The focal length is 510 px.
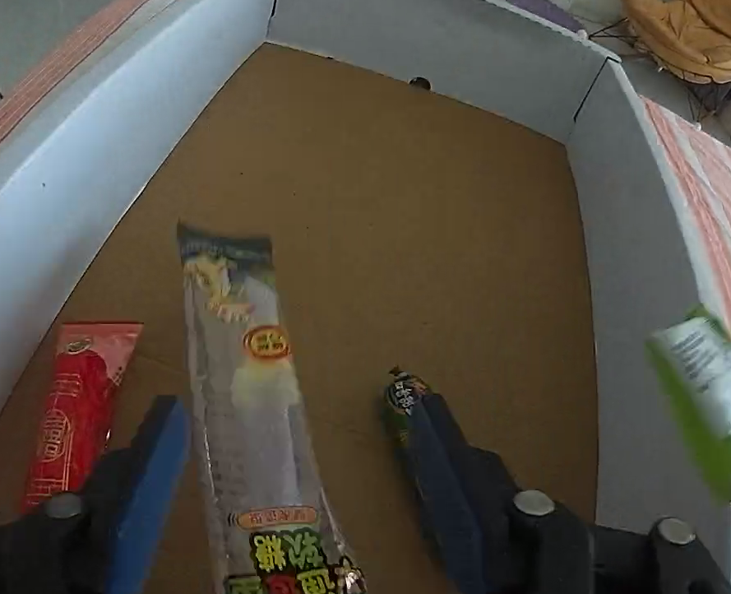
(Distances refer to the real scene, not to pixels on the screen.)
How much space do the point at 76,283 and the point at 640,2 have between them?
7.604 ft

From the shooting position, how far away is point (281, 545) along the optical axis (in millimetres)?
99

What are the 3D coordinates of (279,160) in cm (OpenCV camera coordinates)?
(-5.3, -8.6, 30.6)

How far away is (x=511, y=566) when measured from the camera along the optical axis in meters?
0.068

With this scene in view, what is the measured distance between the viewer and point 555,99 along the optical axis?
1.286 feet

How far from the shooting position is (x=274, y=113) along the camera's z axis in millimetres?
332

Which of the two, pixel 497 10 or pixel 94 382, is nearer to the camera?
pixel 94 382

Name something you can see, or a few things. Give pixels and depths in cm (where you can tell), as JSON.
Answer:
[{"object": "small green packet", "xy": [400, 398]}, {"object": "long dark snack packet", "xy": [256, 419]}, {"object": "white box", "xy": [26, 172], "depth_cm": 15.2}, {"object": "red packet", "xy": [80, 410], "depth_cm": 15.4}]

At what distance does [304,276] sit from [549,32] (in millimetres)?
286

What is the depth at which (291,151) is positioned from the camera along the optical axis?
31.4 centimetres

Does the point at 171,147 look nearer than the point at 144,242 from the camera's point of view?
No

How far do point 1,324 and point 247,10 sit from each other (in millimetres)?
288

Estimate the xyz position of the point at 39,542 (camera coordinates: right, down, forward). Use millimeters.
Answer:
(-48, 38, 59)

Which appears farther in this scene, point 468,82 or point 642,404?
point 468,82

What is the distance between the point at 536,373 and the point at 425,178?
148mm

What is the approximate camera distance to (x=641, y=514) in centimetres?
18.5

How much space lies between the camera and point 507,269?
1.002 feet

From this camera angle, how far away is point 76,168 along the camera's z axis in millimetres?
189
